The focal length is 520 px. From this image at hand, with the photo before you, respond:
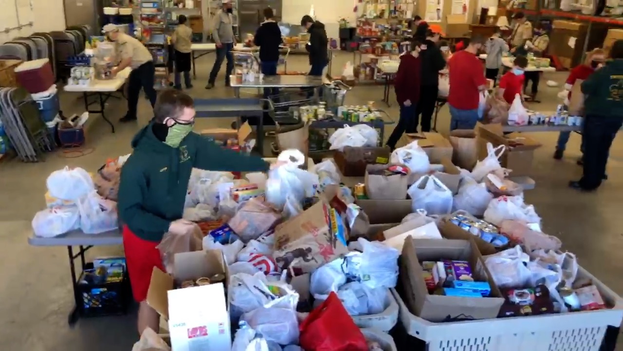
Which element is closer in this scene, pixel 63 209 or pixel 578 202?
pixel 63 209

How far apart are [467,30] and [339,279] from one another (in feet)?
40.8

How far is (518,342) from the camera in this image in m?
2.06

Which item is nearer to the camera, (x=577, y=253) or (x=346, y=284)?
(x=346, y=284)

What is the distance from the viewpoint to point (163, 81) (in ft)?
29.3

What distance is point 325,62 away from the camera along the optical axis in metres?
8.00

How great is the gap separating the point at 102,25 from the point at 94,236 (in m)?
9.98

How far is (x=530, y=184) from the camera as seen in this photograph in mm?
3607

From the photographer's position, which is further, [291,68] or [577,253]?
[291,68]

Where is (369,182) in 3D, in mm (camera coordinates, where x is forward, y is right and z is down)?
(2838, 314, 38)

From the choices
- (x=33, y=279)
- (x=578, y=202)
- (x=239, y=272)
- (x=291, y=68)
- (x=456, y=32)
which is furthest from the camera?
(x=456, y=32)

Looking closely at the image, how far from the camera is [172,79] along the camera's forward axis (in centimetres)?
944

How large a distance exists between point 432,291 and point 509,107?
361 cm

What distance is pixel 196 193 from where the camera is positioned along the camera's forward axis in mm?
3002

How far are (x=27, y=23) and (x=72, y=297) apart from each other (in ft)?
23.0

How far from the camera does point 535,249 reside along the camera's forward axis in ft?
8.09

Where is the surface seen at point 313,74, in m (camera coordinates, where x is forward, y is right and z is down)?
(7.76, 0.03, -1.50)

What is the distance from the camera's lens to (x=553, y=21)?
1212cm

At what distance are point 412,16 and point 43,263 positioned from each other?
11504 mm

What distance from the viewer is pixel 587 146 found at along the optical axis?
4.92 metres

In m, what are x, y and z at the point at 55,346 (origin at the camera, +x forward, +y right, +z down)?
(2.80, -1.38, 0.92)

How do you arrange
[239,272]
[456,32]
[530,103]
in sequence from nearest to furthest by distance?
[239,272]
[530,103]
[456,32]

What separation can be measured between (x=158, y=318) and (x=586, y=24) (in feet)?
38.1
